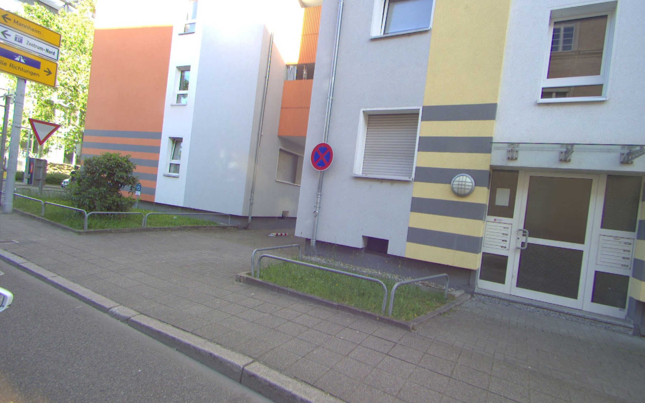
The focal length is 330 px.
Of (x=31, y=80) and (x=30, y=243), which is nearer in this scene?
(x=30, y=243)

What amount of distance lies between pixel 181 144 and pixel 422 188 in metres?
11.3

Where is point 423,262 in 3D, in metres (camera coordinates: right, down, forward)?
(1.88, 0.96, 6.30)

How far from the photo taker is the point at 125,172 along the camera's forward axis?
926 centimetres

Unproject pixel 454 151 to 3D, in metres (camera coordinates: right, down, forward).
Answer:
(2.35, -1.02, 5.96)

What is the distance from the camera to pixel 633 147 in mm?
4787

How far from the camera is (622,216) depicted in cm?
513

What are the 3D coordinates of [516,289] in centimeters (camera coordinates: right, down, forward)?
(336, 133, 577)

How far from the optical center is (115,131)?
1499cm

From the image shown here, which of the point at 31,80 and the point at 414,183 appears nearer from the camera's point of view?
the point at 414,183

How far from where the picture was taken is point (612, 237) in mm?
5158

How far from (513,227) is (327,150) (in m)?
3.79

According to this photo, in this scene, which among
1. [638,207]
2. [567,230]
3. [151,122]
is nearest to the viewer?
[638,207]

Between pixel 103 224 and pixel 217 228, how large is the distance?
3.41m

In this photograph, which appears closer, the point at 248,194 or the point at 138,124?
the point at 248,194

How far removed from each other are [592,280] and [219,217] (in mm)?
10975

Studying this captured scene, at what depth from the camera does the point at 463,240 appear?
5817 millimetres

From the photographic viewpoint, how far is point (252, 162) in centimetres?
1201

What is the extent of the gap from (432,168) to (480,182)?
0.87 metres

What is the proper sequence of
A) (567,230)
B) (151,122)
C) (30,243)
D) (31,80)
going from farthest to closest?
1. (151,122)
2. (31,80)
3. (567,230)
4. (30,243)

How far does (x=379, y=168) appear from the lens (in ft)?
22.9

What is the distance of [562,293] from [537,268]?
50 cm

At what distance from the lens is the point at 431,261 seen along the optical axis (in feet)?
19.9
